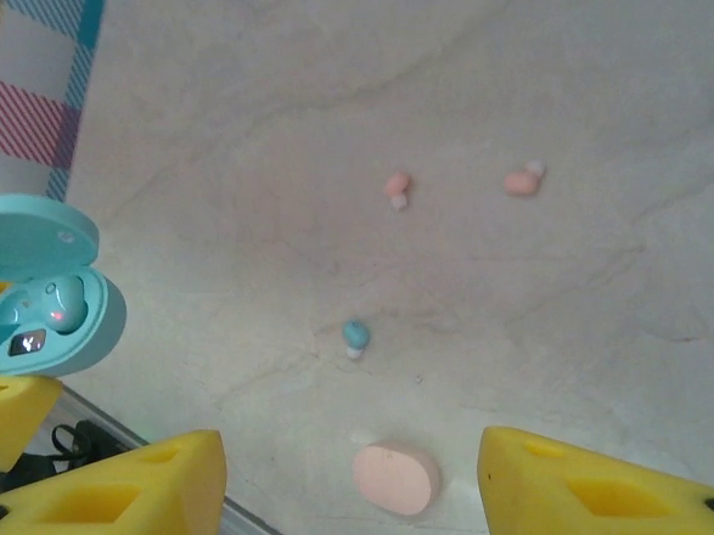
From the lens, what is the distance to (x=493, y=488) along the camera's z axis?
0.09m

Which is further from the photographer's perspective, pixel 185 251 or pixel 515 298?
pixel 185 251

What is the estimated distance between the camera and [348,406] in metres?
0.36

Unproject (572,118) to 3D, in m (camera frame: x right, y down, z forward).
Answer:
(0.135, -0.093, 0.303)

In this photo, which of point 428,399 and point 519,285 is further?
point 428,399

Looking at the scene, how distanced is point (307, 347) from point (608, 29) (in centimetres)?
30.1

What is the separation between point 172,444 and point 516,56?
0.33 metres

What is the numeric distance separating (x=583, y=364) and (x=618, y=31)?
0.665ft

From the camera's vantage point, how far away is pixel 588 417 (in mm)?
283

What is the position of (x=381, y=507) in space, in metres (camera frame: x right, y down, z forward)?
(0.018, 0.175, 0.344)

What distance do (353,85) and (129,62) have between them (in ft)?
1.06

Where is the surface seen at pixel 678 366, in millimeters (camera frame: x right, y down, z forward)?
(176, 54, 264)

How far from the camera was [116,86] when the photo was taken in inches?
22.12

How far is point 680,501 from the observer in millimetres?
63

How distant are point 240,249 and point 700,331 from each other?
1.129 ft

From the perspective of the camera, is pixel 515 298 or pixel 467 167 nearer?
pixel 515 298

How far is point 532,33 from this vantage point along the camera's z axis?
32.0 centimetres

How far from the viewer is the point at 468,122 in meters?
0.34

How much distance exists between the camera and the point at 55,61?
62.6cm

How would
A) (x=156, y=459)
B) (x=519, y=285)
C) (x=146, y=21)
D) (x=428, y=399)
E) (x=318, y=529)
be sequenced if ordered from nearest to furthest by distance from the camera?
(x=156, y=459), (x=519, y=285), (x=428, y=399), (x=318, y=529), (x=146, y=21)

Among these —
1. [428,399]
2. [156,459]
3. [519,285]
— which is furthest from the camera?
[428,399]

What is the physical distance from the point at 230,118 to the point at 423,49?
0.20 meters

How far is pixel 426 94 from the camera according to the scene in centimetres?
35.5
